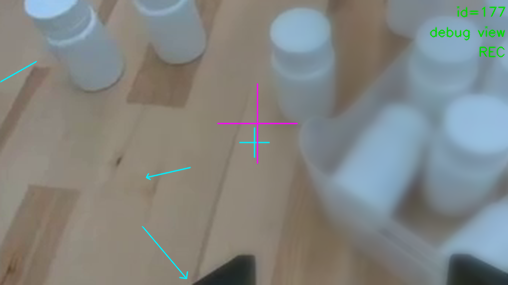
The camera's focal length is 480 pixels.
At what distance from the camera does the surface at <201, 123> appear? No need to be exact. Approx. 35 cm.
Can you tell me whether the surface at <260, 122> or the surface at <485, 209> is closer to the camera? The surface at <485, 209>.
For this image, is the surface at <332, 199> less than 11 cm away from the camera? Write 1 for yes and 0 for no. 0
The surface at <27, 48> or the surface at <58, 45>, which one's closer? The surface at <58, 45>.
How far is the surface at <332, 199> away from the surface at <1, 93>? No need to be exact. Approx. 28 cm.
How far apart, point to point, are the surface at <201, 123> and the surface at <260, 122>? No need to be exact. Approx. 4 cm.
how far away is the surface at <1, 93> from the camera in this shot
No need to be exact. Approx. 39 cm.
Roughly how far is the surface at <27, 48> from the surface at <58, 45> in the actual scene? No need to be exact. Approx. 9 cm.
